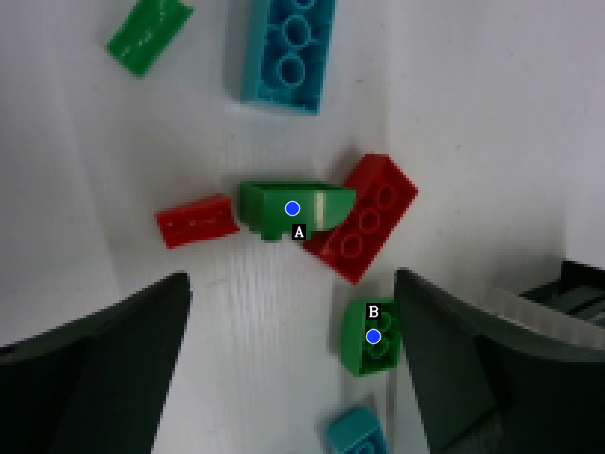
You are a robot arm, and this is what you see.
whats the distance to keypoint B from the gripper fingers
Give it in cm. Measured from the fingertips, keypoint B is 9.6 cm away.
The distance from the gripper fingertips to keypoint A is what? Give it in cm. Straight-line range from the fingertips to keypoint A: 3.2 cm.
